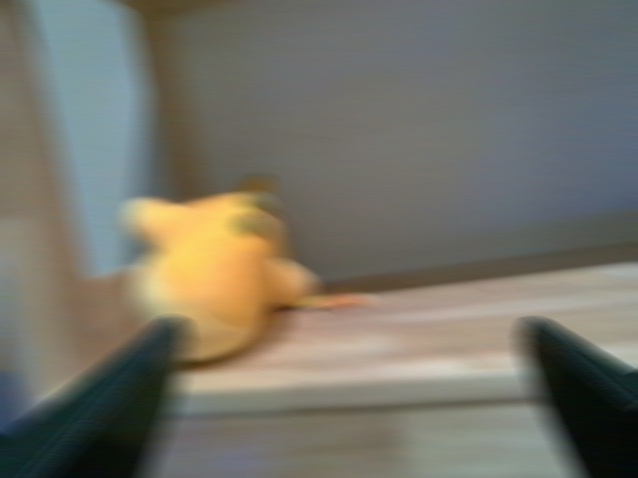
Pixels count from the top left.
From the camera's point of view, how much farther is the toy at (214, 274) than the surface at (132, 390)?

~200 millimeters

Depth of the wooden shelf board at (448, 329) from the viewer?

~290 millimeters

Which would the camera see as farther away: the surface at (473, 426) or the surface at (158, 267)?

The surface at (158, 267)

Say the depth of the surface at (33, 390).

~268 millimeters

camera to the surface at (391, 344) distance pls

~277 millimeters

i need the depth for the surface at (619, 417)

~72 millimeters

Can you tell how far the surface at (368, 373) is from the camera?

~239 millimeters

